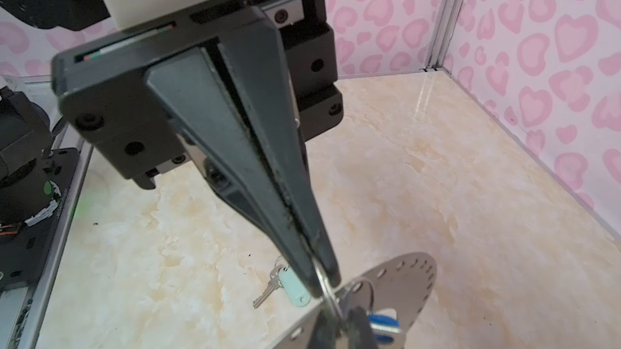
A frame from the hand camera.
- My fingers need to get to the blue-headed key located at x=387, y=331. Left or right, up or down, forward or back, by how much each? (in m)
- Estimate: 0.016 m right, 0.024 m down and 0.016 m forward.
